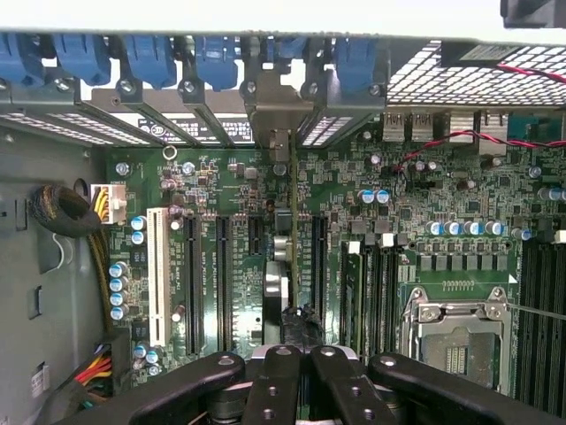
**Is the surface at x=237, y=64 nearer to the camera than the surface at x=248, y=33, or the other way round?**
surface at x=248, y=33

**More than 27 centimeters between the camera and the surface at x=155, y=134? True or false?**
false

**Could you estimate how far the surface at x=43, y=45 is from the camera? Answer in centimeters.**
10.6

